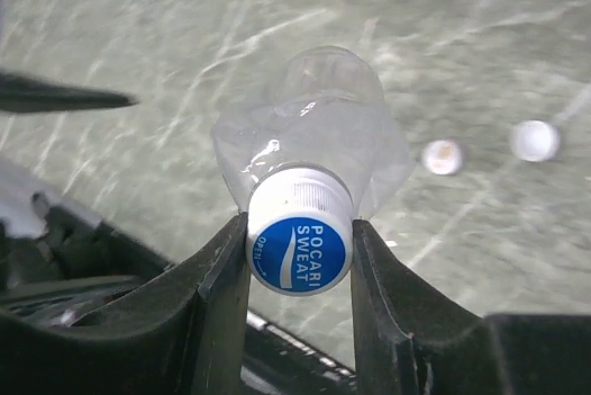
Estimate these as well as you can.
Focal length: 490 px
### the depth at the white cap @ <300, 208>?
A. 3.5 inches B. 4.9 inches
B. 4.9 inches

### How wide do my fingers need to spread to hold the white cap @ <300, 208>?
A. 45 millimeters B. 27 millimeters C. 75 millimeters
B. 27 millimeters

